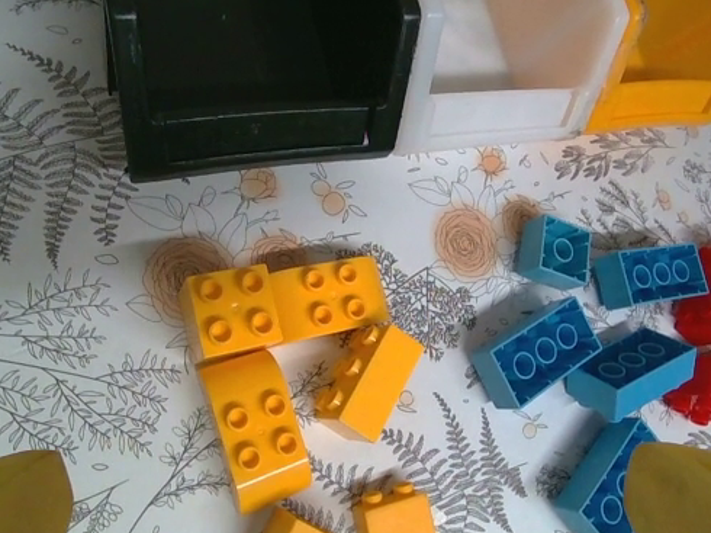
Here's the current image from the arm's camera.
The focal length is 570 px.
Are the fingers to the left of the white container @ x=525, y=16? Yes
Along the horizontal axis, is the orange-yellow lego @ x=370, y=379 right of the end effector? Yes
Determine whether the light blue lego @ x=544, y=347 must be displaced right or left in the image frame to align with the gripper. left
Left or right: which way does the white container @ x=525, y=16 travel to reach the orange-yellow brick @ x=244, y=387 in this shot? left
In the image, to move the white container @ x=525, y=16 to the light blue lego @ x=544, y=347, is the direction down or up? down
